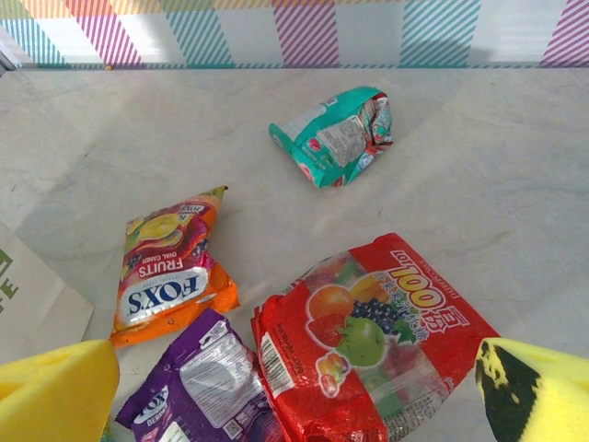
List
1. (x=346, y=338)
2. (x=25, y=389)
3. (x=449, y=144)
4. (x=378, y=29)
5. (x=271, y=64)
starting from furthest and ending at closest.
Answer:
(x=271, y=64) → (x=378, y=29) → (x=449, y=144) → (x=346, y=338) → (x=25, y=389)

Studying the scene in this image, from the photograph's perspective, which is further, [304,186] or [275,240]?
[304,186]

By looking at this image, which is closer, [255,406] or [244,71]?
[255,406]

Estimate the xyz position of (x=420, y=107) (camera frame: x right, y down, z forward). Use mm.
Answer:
(164, -145, 455)

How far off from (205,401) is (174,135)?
1.182 feet

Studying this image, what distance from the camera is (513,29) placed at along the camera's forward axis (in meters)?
0.437

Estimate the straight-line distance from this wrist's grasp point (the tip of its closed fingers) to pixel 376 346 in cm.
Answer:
18.1

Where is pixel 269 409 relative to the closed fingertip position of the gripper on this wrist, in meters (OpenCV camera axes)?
(-0.019, 0.118, 0.202)

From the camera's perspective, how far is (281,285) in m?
0.368

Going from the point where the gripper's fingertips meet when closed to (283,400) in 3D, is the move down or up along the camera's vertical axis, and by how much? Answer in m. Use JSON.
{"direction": "down", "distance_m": 0.092}

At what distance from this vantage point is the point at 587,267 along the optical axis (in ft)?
1.055

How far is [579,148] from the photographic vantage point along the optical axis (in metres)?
0.383

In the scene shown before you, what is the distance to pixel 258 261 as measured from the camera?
1.267 feet

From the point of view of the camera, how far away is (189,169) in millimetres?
473

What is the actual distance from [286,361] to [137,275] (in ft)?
0.596

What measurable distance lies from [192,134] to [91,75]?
287 millimetres

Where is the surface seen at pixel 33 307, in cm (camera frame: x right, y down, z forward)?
(-23.0, 7.6, 32.1)

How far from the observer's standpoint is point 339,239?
0.382 m

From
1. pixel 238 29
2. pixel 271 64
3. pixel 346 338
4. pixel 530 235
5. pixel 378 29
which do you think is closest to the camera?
pixel 346 338

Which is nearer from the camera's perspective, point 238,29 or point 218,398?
point 218,398

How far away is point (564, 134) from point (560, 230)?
0.125m

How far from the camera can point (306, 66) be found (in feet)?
1.833

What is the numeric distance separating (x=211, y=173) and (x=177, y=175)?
0.048 m

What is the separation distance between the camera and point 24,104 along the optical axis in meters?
0.629

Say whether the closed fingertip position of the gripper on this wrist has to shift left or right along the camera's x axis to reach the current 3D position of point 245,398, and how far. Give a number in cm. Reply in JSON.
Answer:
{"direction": "left", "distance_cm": 3.9}

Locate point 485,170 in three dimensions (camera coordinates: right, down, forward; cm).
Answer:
(21.3, -5.6, 39.1)

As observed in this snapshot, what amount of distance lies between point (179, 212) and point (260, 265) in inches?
4.02
